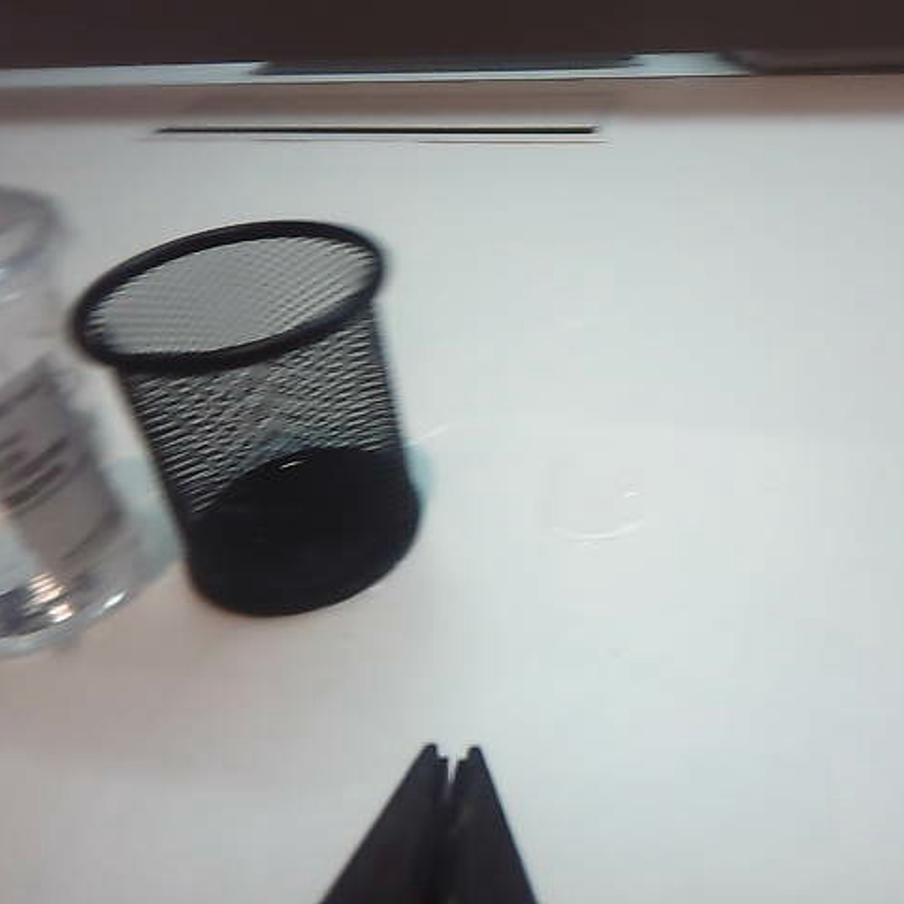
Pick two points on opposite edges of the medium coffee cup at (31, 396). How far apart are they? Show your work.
Physical size ≈ 14.4 cm
Endpoints: (25, 192), (39, 648)
Size in the image = √((39 - 25)² + (648 - 192)²) = 456 px
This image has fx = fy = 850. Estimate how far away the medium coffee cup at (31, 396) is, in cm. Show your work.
Depth = focal length × physical size / size in the image = 850 × 14.4 / 456 = 26.8 cm
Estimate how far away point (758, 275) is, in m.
0.443
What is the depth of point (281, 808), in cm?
22.8
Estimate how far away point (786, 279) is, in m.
0.437
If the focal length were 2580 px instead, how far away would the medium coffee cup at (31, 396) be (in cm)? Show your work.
Depth = focal length × physical size / size in the image = 2580 × 14.4 / 456 = 81.5 cm
